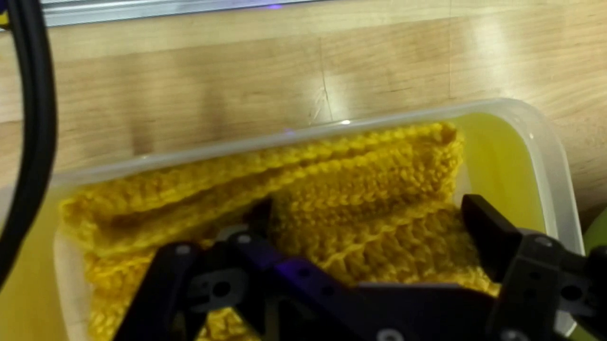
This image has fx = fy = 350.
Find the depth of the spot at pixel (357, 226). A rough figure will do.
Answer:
0.14 meters
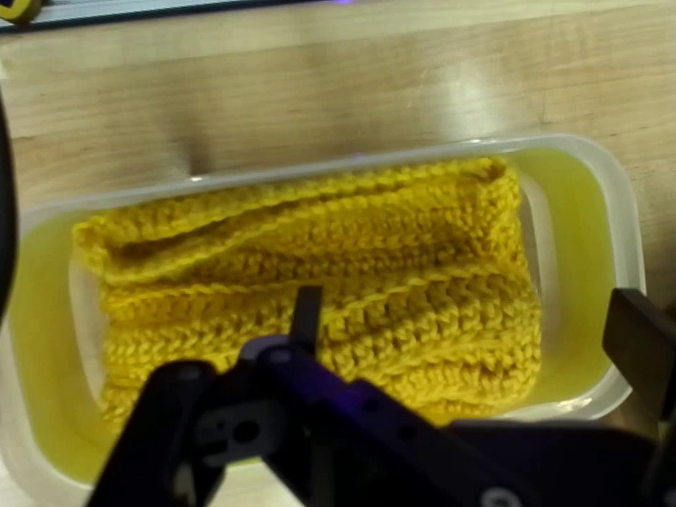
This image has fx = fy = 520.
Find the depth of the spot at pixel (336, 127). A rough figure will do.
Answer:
0.25 meters
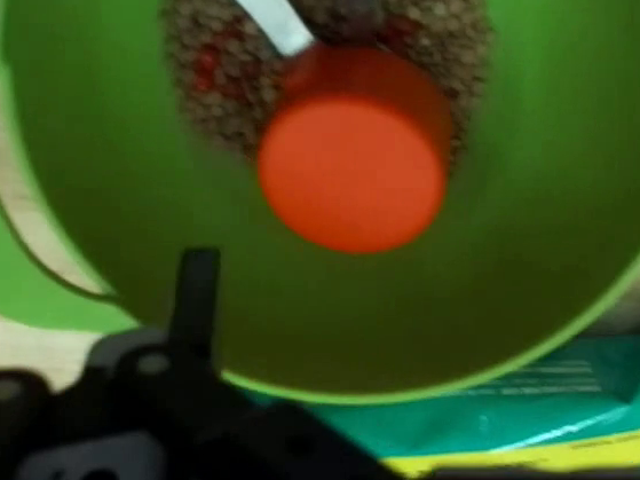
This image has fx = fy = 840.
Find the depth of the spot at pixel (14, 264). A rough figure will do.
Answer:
0.24 meters
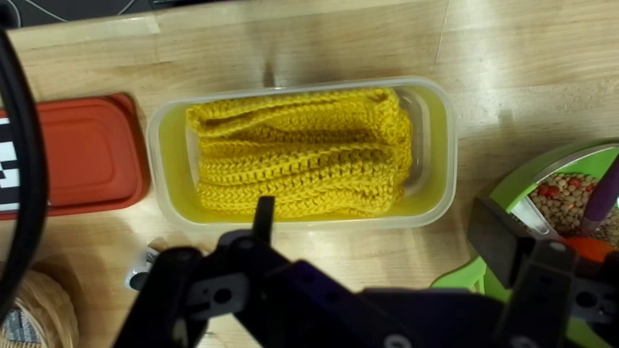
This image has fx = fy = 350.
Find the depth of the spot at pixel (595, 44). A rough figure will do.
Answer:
0.29 meters
